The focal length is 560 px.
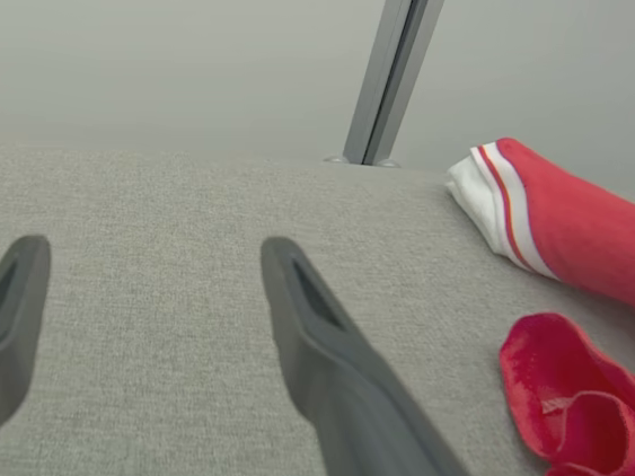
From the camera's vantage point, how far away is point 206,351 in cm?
23.3

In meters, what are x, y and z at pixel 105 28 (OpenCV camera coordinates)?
(-0.243, -0.246, 0.600)

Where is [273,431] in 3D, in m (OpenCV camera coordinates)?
(-0.017, 0.072, 0.210)

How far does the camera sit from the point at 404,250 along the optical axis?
334 millimetres

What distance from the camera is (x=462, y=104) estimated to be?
29.57 inches

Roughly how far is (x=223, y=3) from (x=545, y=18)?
0.371 meters

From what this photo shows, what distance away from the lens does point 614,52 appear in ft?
2.452

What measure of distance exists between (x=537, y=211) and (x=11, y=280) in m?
0.303

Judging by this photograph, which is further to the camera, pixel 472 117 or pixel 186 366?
pixel 472 117

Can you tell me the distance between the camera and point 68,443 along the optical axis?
0.182m

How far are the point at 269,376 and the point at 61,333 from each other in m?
0.090

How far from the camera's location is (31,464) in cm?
17.3

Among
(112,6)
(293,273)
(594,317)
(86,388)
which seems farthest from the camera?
(112,6)

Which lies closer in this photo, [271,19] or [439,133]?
[271,19]

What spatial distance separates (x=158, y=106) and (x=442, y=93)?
13.90 inches

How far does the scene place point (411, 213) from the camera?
1.249 feet

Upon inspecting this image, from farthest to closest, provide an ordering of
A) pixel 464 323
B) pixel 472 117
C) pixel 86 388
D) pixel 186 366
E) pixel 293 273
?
pixel 472 117 > pixel 464 323 > pixel 186 366 > pixel 86 388 > pixel 293 273

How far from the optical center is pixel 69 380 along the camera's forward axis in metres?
0.203

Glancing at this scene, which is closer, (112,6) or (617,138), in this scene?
(112,6)

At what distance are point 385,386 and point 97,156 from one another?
354mm

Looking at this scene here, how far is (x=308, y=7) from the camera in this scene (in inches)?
25.19

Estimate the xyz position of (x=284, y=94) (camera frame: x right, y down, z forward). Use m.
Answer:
(-0.041, -0.178, 0.692)

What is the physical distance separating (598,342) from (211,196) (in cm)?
21.4
